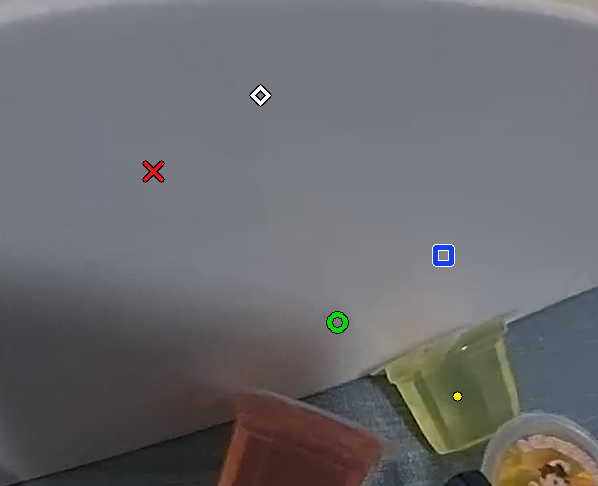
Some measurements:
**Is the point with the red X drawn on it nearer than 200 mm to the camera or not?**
yes

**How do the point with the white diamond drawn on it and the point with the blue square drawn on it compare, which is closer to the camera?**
point with the white diamond drawn on it

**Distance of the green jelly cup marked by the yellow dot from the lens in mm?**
144

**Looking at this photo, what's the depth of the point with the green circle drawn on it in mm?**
136

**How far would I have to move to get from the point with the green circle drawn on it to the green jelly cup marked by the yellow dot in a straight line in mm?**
41

